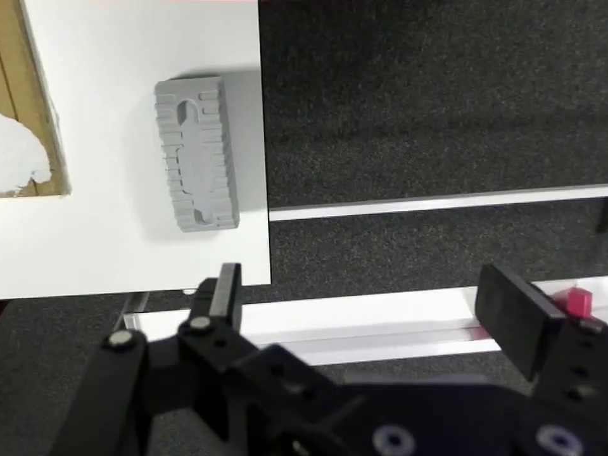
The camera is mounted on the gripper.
How far is the spot at pixel (437, 119) beyond the spot at pixel (38, 272) as seen from the camera? Answer: 83.4 cm
Is it the spot at pixel (15, 380) or the spot at pixel (486, 19) that's closer to the camera? Answer: The spot at pixel (486, 19)
How far into the scene is the spot at pixel (105, 365), counting from the camera? Answer: 9.9 cm
